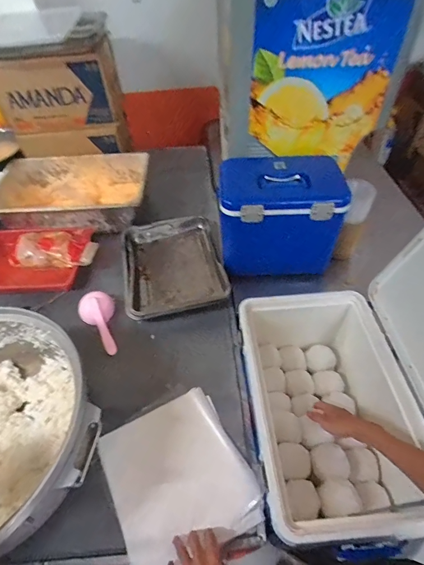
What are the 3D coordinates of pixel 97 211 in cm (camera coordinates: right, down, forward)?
(-37.7, -23.3, 111.6)

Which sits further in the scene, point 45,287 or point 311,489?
point 45,287

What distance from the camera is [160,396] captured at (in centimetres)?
83.3

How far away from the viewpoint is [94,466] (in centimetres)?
71.9

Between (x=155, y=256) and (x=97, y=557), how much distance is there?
75.2cm

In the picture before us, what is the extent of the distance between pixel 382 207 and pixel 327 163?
19.2 cm

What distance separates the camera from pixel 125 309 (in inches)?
36.34

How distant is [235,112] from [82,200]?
2.311 feet

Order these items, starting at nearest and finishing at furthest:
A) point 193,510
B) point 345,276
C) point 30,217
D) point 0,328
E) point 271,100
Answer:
point 193,510
point 0,328
point 271,100
point 345,276
point 30,217

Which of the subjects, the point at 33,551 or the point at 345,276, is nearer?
the point at 33,551

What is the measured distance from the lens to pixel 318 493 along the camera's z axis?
69.5 cm

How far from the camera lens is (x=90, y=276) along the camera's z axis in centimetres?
106.2

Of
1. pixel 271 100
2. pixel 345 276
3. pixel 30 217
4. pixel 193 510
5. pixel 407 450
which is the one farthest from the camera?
pixel 30 217

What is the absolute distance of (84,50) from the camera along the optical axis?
1.004 meters

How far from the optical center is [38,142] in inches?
49.43

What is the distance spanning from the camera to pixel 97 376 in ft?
2.775

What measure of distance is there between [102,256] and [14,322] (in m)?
0.408

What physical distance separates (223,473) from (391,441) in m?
0.329

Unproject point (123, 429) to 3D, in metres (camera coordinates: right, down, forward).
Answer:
(-0.196, 0.325, 0.750)

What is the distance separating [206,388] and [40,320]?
1.336 feet

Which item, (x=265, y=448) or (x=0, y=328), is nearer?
(x=265, y=448)

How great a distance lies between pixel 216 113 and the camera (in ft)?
4.861

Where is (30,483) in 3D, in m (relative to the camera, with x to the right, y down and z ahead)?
(-0.351, 0.388, 0.655)
